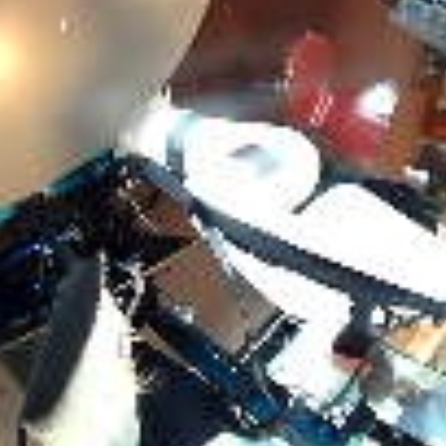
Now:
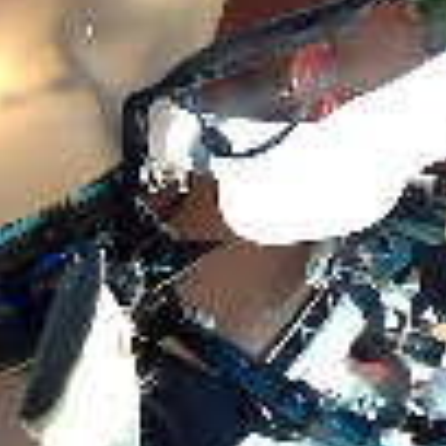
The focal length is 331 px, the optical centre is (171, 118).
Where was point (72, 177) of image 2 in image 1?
[49, 167]
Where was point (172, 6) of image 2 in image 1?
[158, 1]
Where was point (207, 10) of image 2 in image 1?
[195, 6]
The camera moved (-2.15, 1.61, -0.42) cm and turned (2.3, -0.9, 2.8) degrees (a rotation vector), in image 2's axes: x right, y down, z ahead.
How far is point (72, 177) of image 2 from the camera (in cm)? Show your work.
In image 1: (49, 167)
Lens distortion: too large to triangulate
Estimated depth ~ 41.5 cm
